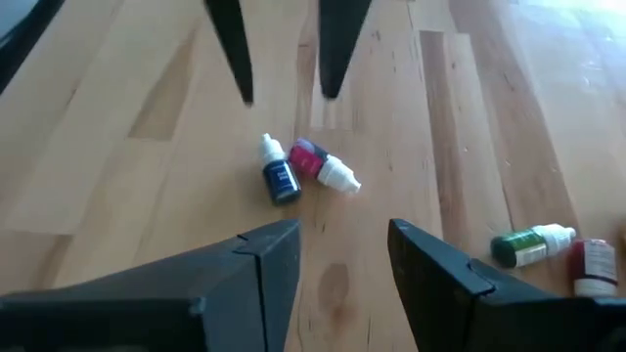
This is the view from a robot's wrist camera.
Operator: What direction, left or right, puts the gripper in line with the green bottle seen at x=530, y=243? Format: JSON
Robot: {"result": "right"}
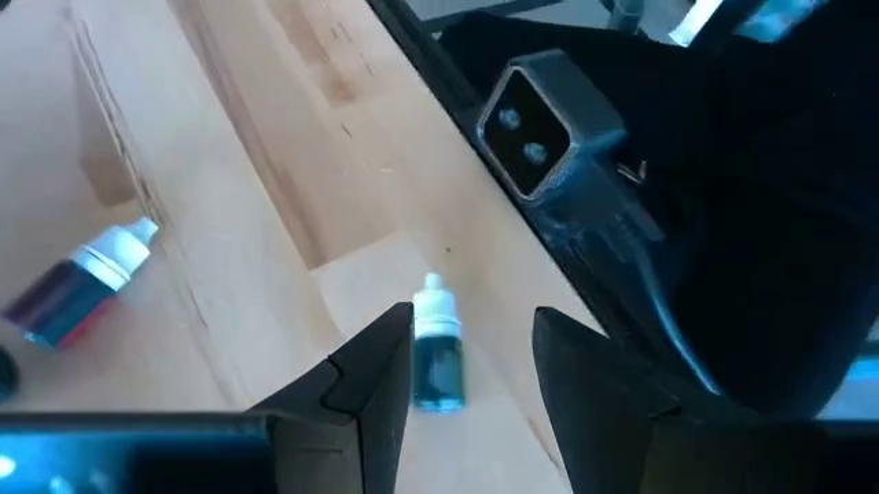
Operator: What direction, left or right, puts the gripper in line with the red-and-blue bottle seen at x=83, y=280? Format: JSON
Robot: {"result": "left"}
